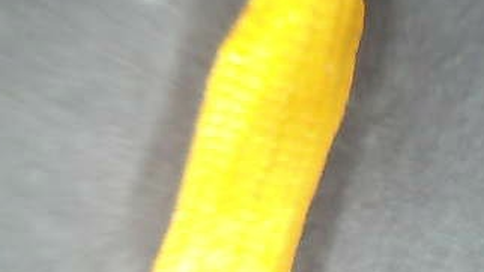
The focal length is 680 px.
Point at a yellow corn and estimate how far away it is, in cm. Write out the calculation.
Pixel: (280, 77)
Opposite edges: (192, 140), (317, 180)
Size in the image = sqrt((317 - 192)^2 + (180 - 140)^2) = 131 px
Real size ≈ 3.8 cm
Depth = focal length * real size / size in the image = 680 * 3.8 / 131 = 19.7 cm
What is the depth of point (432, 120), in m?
0.212
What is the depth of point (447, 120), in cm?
21.1
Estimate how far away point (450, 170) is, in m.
0.213
